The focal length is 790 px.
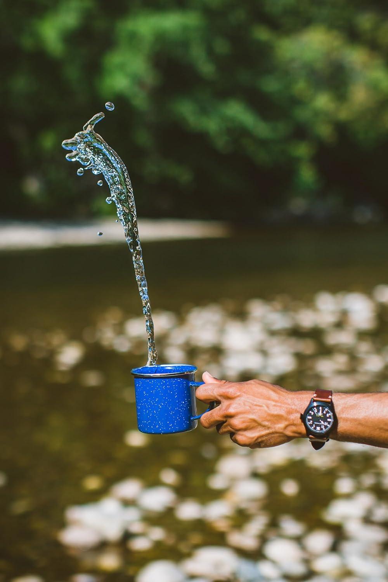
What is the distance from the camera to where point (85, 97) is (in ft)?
90.5

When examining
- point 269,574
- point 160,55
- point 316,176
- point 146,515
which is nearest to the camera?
point 269,574

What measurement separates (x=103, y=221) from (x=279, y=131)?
9.76 metres

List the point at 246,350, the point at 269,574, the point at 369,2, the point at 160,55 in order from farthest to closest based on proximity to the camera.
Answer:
1. the point at 369,2
2. the point at 160,55
3. the point at 246,350
4. the point at 269,574

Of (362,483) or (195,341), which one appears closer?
(362,483)

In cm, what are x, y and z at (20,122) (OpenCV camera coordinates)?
(-647, -627, 2962)

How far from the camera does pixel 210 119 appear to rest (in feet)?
102

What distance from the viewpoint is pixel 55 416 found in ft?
17.4

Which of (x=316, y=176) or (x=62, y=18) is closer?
(x=62, y=18)

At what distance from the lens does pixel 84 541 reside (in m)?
3.47

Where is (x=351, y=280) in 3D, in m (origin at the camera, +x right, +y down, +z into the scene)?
(2.57, -0.17, 12.94)

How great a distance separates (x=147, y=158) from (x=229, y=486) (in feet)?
93.6

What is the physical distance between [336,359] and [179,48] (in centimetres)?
2384

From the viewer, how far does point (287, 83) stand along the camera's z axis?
35.5 meters

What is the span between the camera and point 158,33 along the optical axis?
2752 centimetres

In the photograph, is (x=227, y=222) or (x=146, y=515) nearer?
(x=146, y=515)

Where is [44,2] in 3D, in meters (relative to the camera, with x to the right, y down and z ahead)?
(-4.86, -9.40, 25.89)

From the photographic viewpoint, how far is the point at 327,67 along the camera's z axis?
41594 mm

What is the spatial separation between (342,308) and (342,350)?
2.69 m

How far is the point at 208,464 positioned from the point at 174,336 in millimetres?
3524

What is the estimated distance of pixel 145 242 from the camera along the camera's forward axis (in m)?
23.7

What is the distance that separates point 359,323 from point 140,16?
22.4 m

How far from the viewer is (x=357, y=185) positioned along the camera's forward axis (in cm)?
4803
